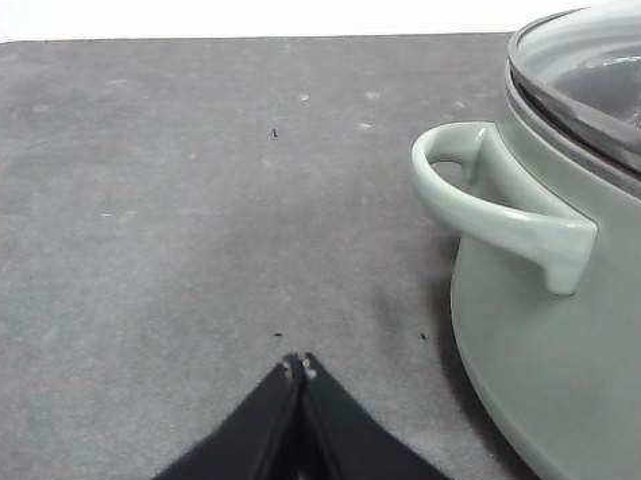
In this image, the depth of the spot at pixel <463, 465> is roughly 247 mm.
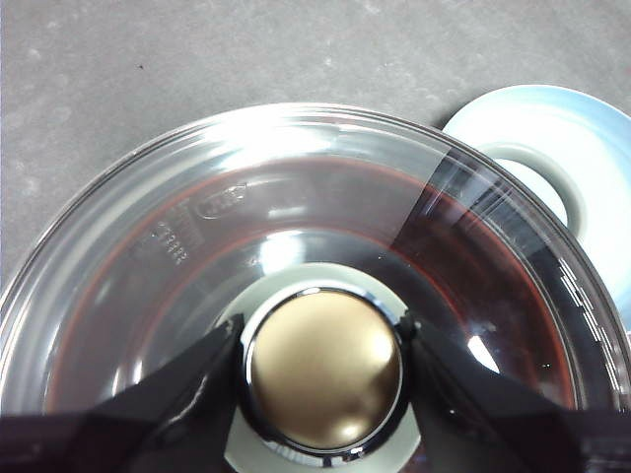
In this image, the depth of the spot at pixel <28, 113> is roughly 351 mm.
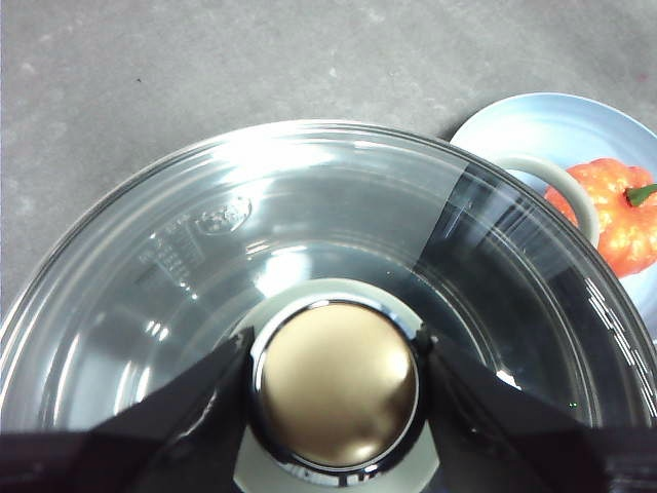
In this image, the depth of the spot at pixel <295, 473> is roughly 105 mm.
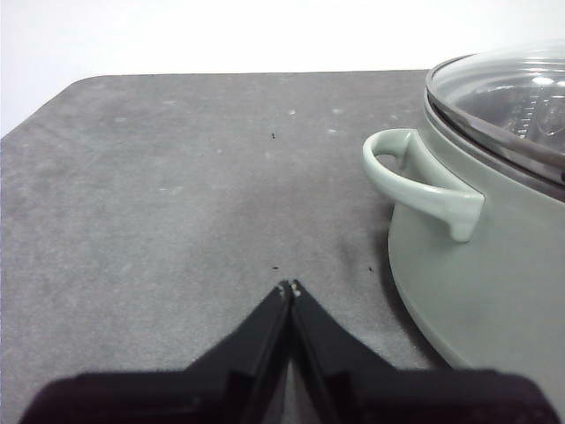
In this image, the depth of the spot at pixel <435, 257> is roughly 202 mm.
